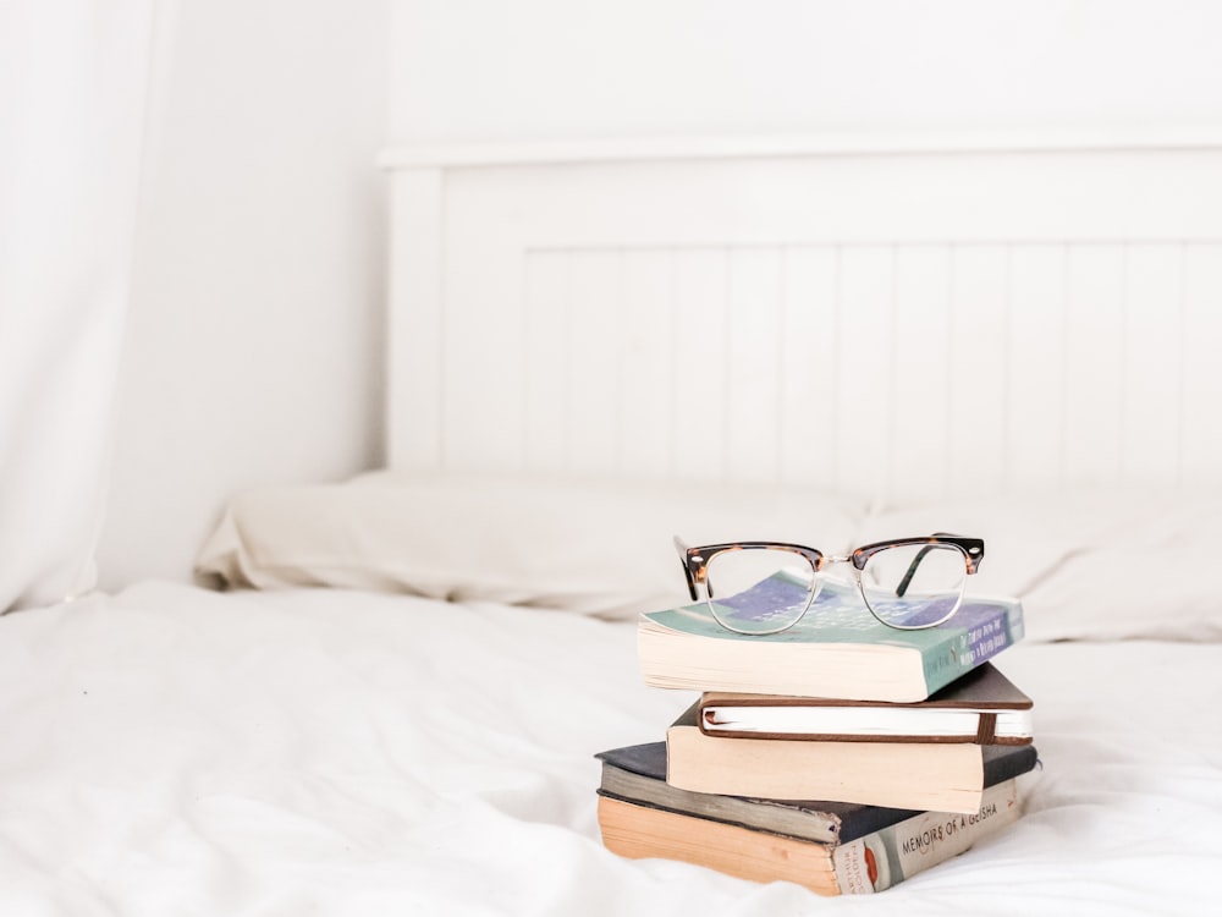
how far the eyeglasses seen at (x=802, y=578) from the teal book cover seen at (x=859, y=626)
Roughly is fine.
I get 0.1m.

Camera distance of the pillow seen at (x=504, y=536)? Roughly is fine.
Somewhere near 1.5m.

Now determine: the teal book cover seen at (x=859, y=626) or the surface at (x=335, y=351), which is farther from the camera?
The surface at (x=335, y=351) is more distant.

Does the eyeglasses lie beyond 2m of the camera?
nope

Identify the one closer to the camera: the surface at (x=551, y=114) or the surface at (x=168, y=402).
The surface at (x=168, y=402), by the look of it.

Depth of the stack of books from the viewer? Roughly is fine.
That's 0.8m.

